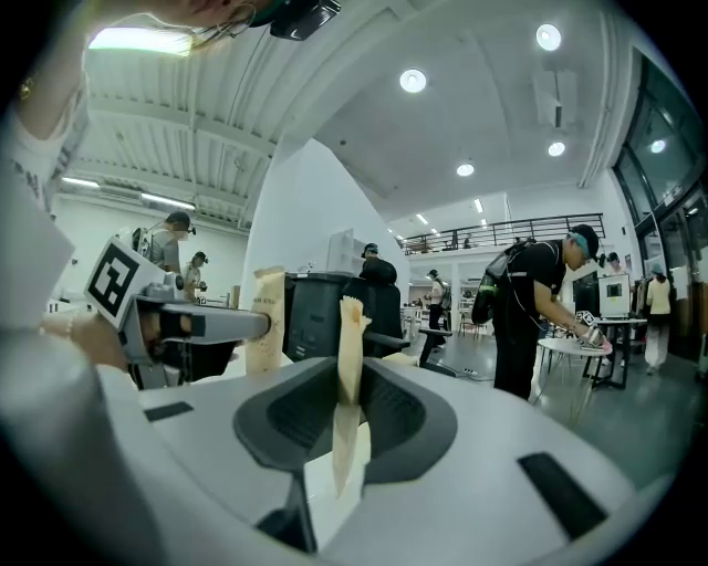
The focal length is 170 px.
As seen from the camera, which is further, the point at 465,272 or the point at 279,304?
the point at 465,272

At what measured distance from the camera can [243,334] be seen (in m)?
0.15

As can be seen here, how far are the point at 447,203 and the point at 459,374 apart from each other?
629.8 centimetres

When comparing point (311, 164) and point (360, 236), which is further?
point (360, 236)

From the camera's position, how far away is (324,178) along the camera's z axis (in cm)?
275.0

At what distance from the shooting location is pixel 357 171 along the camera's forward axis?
18.889ft

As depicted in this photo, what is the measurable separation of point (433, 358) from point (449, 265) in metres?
3.92

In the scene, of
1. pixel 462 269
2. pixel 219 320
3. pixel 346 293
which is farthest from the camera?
pixel 462 269

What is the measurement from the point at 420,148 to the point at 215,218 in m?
6.39

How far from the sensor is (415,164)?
4.90m

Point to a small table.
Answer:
(581, 352)

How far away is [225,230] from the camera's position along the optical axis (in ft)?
12.63

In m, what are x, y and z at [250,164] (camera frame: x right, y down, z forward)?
(-1.542, -1.778, 2.022)

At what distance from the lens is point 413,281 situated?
6.36m

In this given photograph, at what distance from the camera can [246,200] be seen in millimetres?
2940

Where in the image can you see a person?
(537, 310)

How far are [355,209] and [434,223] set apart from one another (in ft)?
17.21

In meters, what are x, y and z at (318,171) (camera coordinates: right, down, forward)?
(-0.602, -1.935, 2.647)

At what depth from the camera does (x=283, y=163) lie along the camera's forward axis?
137.4 cm
